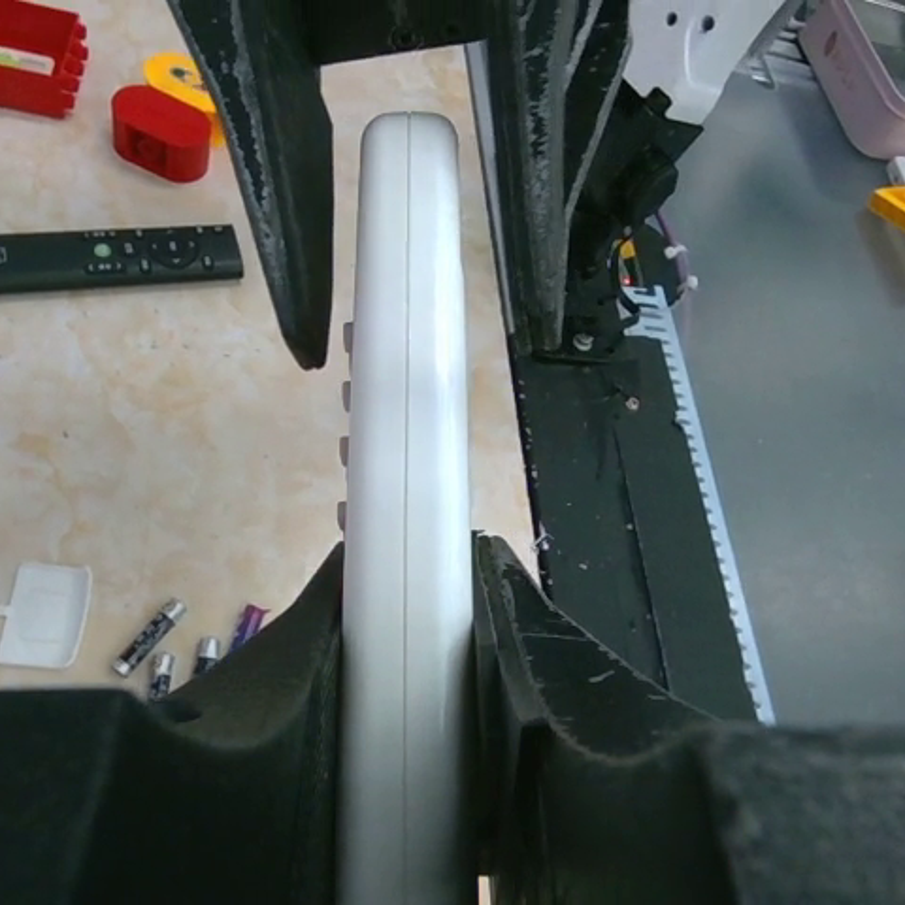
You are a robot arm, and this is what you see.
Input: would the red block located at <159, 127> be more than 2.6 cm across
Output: Yes
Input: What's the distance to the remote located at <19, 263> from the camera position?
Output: 45.3 cm
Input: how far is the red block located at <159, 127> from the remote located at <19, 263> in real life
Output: 12.5 cm
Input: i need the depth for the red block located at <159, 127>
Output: 50.4 cm
